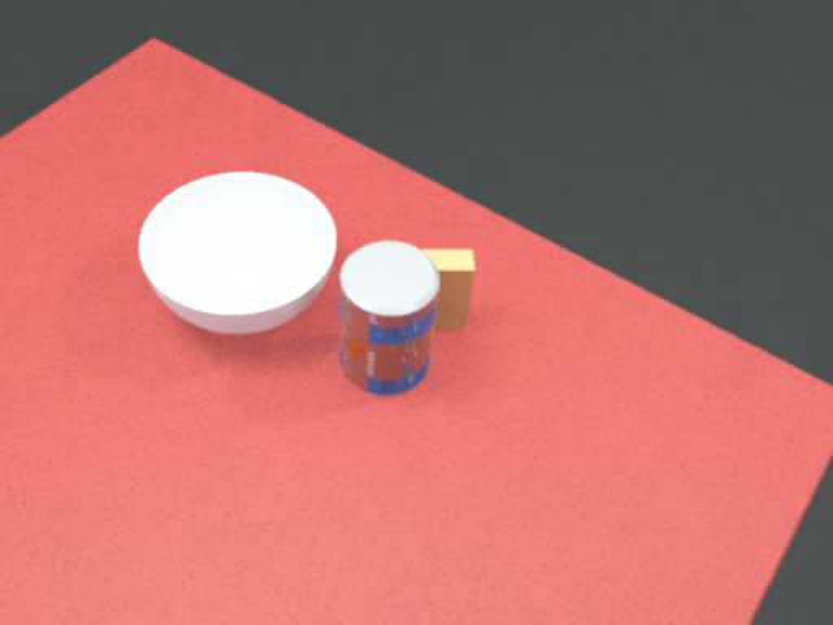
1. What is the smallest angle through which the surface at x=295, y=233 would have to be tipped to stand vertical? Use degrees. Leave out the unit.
32
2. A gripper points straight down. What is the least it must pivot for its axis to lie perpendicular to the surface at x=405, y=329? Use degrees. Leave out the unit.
90
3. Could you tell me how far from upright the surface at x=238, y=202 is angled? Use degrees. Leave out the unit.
21
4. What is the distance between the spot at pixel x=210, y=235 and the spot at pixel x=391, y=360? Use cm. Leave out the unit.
22
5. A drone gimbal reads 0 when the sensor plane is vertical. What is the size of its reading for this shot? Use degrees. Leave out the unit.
50
